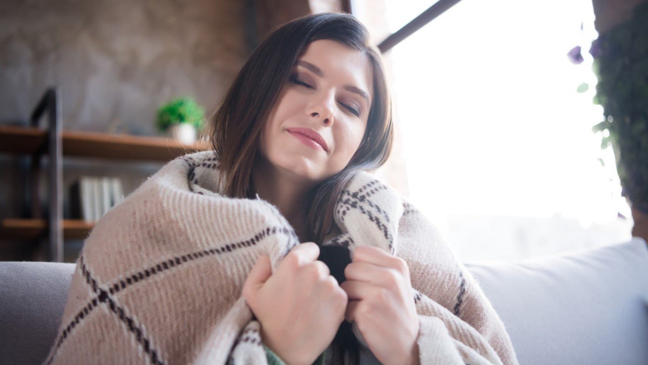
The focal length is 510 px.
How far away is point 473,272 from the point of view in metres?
1.04

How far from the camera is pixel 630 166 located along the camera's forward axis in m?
1.39

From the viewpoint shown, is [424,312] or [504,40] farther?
[504,40]

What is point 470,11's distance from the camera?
2162 millimetres

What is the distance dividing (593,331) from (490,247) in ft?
4.13

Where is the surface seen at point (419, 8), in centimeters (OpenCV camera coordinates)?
(45, -83, 241)

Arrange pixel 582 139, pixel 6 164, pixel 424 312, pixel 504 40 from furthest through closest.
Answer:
pixel 6 164, pixel 504 40, pixel 582 139, pixel 424 312

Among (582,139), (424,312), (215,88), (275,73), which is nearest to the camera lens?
(424,312)

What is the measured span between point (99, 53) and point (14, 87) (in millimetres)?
462

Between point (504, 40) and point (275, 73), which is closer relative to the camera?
point (275, 73)

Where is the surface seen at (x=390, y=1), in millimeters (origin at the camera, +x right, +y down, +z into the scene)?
(363, -987, 2752)

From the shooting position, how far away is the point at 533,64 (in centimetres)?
189

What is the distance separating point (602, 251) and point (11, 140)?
94.2 inches

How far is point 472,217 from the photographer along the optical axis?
7.40ft

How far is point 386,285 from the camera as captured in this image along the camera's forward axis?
2.05ft

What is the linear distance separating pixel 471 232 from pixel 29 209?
83.1 inches

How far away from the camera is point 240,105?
0.93 meters

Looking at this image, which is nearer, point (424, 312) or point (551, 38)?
point (424, 312)

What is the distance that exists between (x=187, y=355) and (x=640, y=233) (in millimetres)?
1340

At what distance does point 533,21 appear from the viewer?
1.89 m

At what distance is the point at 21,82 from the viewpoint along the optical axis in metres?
2.54

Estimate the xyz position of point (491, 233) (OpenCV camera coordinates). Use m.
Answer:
(0.74, 0.23, 2.24)

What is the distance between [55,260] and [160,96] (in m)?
1.12
